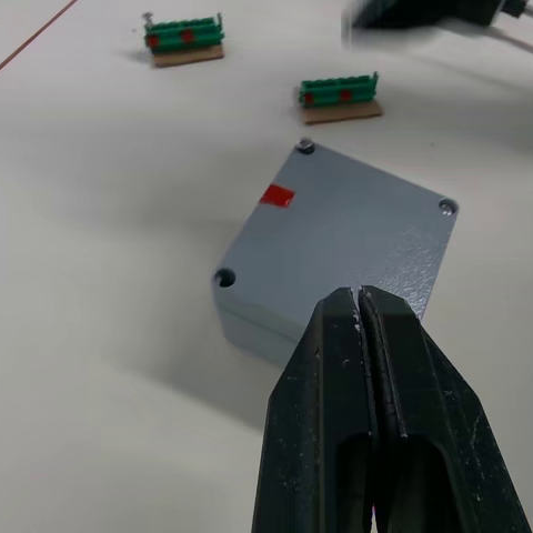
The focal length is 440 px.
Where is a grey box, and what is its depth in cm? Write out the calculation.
Location: (356, 227)
Edges: (241, 230), (424, 306)
Size in the image = √((424 - 241)² + (306 - 230)²) = 198 px
Real size ≈ 6.9 cm
Depth = focal length · real size / size in the image = 440 · 6.9 / 198 = 15.3 cm
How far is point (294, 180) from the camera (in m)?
0.168
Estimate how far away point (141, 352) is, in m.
0.190
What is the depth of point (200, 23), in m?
0.266
